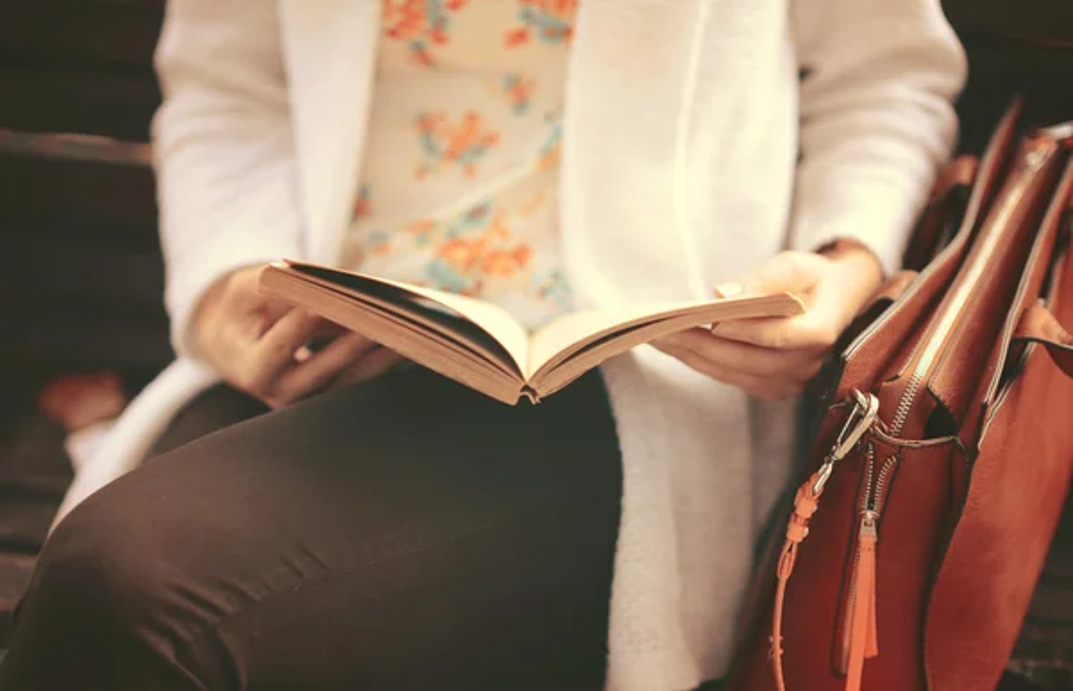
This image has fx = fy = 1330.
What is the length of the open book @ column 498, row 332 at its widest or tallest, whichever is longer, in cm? Approximately 23.0 centimeters.
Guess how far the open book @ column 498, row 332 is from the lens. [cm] Approximately 55.8 centimeters.
